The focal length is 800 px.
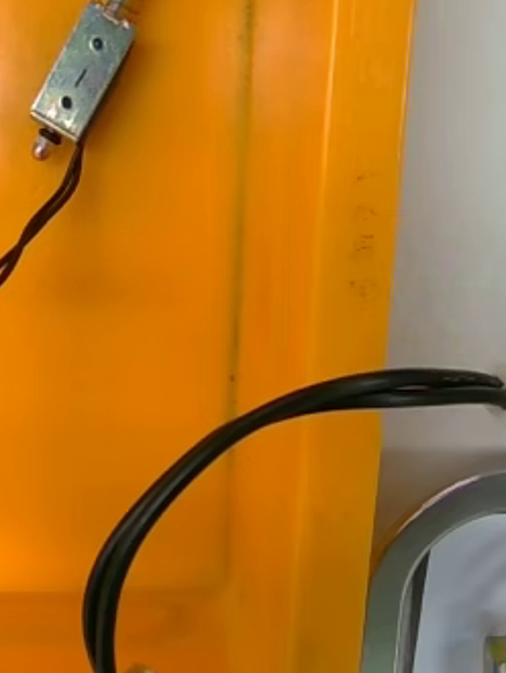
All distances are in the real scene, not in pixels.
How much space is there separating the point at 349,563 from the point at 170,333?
0.272 feet

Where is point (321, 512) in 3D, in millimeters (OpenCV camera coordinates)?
(14, 36, 167)

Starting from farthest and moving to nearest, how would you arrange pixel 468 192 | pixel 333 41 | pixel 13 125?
1. pixel 468 192
2. pixel 13 125
3. pixel 333 41

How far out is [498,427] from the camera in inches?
9.56

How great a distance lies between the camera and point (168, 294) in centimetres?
21.9

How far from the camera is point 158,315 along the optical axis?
22.0 centimetres

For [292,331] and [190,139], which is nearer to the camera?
[292,331]

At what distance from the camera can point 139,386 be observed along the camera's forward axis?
0.731 ft

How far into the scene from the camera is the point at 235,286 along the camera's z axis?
0.222 meters

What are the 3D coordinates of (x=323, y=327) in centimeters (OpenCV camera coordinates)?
(1.3, -0.2, 15.9)

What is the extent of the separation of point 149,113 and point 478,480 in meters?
0.127

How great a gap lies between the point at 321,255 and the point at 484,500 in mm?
94

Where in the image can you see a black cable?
(256,419)

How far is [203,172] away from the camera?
0.703 ft

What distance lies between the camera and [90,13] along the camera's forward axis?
0.186 metres

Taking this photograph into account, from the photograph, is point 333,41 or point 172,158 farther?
point 172,158

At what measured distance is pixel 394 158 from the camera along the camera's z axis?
155mm

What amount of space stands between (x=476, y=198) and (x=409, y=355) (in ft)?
0.151
